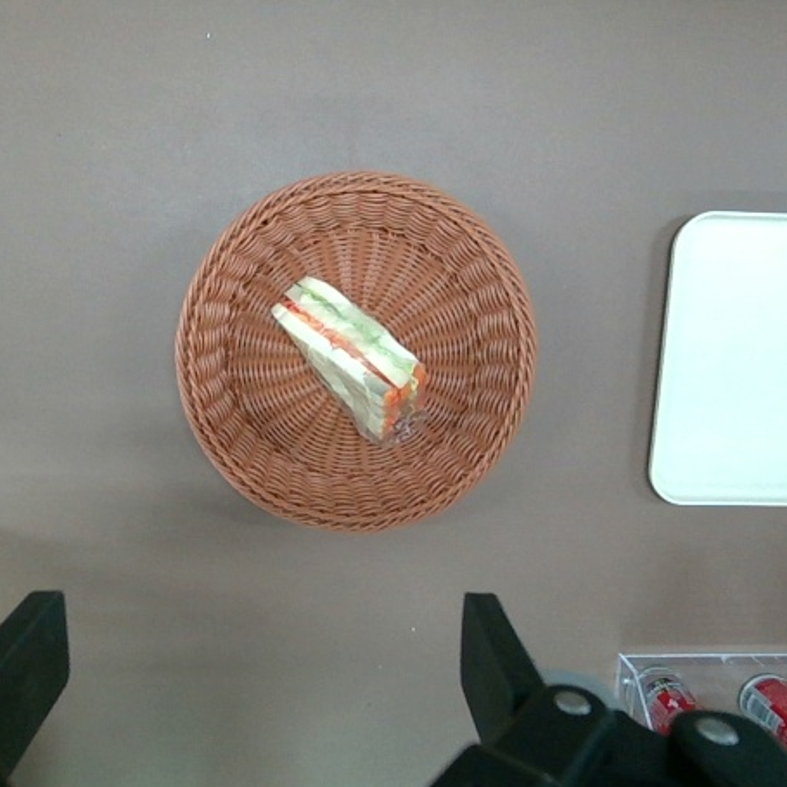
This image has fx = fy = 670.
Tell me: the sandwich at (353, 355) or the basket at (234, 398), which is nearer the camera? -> I'd say the sandwich.
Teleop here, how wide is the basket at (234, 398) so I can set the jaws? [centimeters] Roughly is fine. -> Around 29 cm, I'd say.
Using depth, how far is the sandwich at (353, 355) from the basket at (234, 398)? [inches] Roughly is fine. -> Best guess: 5 in.
